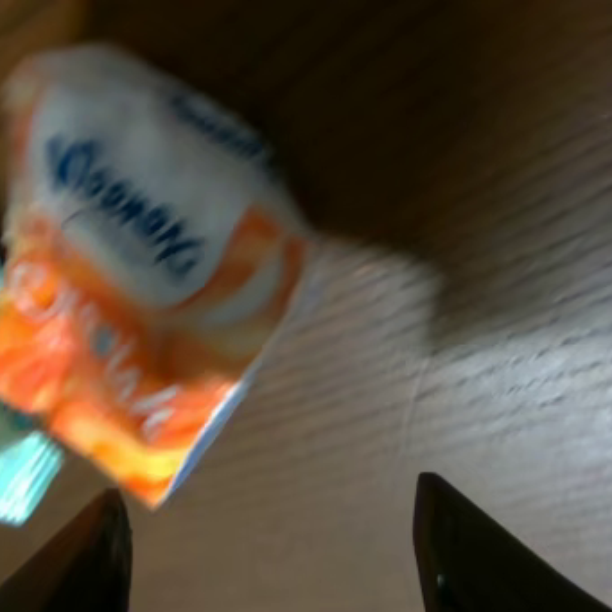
Operator question: is the packet at pixel (160, 236) to the gripper's left in this view?
Options: Yes | No
Yes
Distance the end effector must still advance to come level with the packet at pixel (160, 236) (centimetres)?
0.8 cm.
Vertical offset of the packet at pixel (160, 236) w.r.t. gripper axis, gripper frame.
Options: up 4.8 cm | down 4.8 cm
up 4.8 cm
